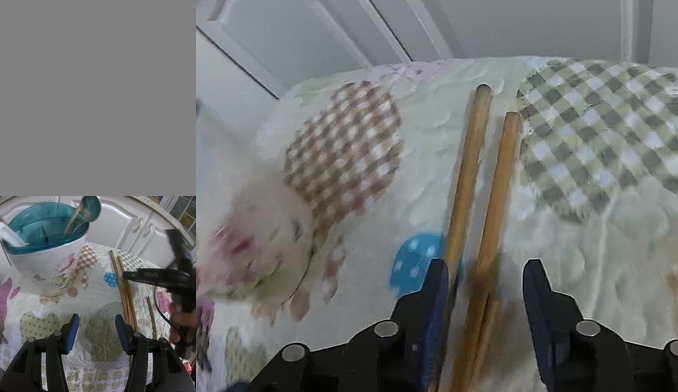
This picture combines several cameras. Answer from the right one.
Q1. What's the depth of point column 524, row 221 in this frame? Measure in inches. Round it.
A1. 6 in

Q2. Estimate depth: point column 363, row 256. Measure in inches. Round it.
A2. 7 in

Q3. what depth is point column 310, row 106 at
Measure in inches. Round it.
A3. 11 in

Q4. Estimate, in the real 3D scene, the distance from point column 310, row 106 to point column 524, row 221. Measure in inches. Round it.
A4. 9 in

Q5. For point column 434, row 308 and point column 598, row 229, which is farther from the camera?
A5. point column 598, row 229

